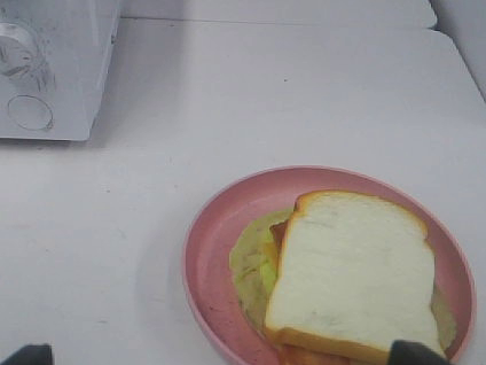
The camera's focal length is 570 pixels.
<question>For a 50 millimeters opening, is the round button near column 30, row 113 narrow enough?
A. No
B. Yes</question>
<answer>B.</answer>
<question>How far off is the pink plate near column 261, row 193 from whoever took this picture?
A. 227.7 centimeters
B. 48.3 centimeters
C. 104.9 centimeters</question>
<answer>B.</answer>
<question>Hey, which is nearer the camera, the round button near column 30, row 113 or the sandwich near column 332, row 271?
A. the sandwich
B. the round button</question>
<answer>A.</answer>
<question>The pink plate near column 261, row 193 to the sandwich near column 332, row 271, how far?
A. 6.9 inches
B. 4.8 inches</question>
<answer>B.</answer>
